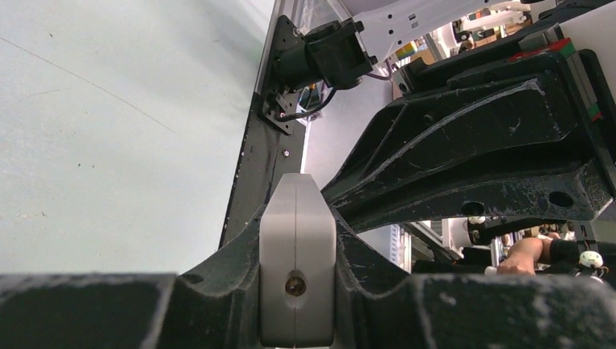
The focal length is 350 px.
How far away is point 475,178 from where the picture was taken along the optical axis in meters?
0.14

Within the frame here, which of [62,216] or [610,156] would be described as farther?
[62,216]

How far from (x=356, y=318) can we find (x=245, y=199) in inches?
15.73

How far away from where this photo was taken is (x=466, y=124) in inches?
5.23

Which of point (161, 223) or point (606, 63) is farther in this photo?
point (161, 223)

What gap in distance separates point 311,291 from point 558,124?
97 millimetres

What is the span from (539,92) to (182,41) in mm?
396

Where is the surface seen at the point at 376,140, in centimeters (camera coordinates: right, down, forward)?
(3.9, -1.9, 19.8)

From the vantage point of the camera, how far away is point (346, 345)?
2.92 inches

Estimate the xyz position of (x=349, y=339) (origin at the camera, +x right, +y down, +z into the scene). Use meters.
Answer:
(0.008, 0.033, 0.070)

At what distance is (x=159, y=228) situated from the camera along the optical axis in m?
0.35

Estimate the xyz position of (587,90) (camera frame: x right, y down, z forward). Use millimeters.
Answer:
(94, -28, 116)

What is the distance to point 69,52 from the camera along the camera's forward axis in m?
0.31

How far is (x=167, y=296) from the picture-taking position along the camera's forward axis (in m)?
0.04

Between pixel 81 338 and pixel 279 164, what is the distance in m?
0.48

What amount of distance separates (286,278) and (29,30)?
1.099ft

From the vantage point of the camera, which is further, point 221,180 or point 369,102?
point 369,102

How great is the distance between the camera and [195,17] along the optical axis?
429 mm

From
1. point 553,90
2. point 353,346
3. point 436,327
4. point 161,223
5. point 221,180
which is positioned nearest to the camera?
point 436,327

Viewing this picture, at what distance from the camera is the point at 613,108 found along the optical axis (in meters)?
0.12

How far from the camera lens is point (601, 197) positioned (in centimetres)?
12.3

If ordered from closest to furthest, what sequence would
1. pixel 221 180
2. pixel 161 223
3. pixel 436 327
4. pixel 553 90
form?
pixel 436 327
pixel 553 90
pixel 161 223
pixel 221 180

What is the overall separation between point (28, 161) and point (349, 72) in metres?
0.36
